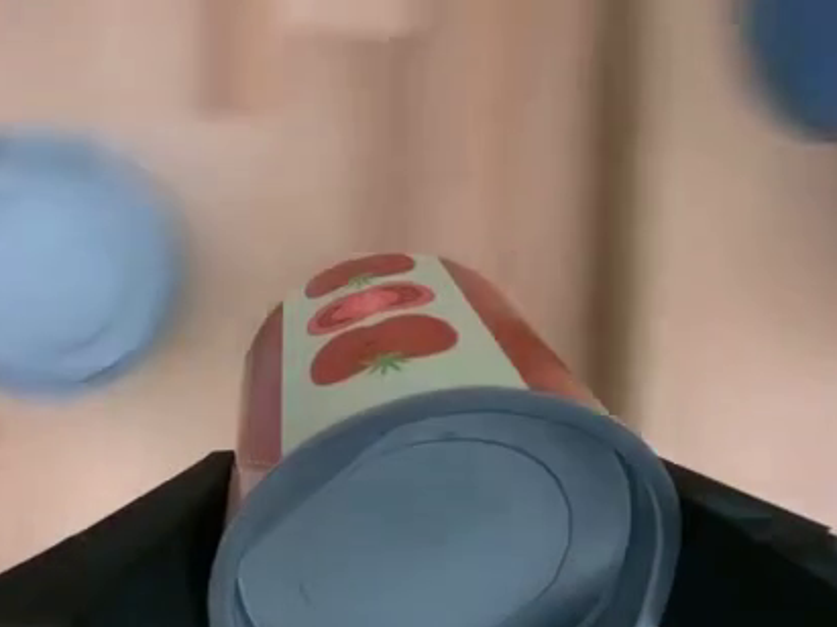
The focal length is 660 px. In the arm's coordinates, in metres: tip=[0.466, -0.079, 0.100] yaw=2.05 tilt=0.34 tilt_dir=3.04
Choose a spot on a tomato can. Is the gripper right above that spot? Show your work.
Tomato can: at (414, 471)
Spot straight below the gripper: (439, 475)
Gap right in the image ≈ -0.011 m
Gap up in the image ≈ 0.007 m
Image right, in the arm's axes = (cos(yaw), sin(yaw)) = (cos(2.05), sin(2.05)) = (-0.461, 0.887)
Image up, in the arm's axes = (-sin(yaw), cos(yaw)) = (-0.887, -0.461)
Move = gap right × image right + gap up × image up = -0.011 × (-0.461, 0.887) + 0.007 × (-0.887, -0.461) = (-0.001, -0.013) m
Goal = tip + move = (0.466, -0.079) + (-0.001, -0.013) = (0.465, -0.092) m
Length of the move = √((-0.001)² + (-0.013)²) = 0.013 m
Lined up (within 0.02 m)? 0.013 < 0.02, so yes
